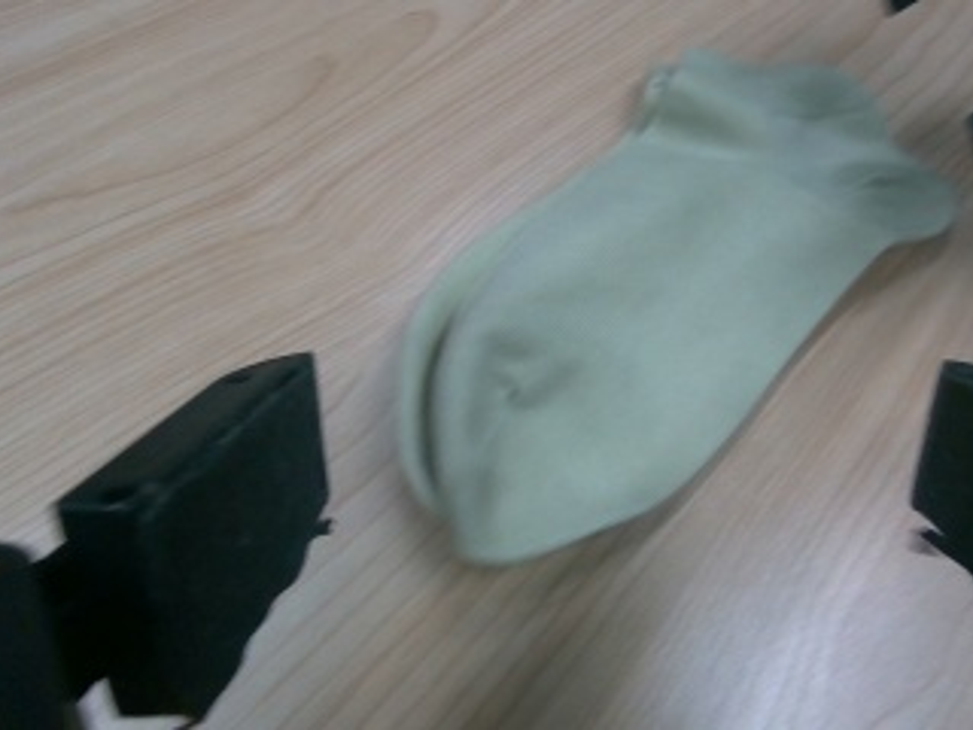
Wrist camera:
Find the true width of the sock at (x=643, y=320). I'd put it at 3.3 inches.
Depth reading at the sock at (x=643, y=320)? Its depth is about 6.8 inches.
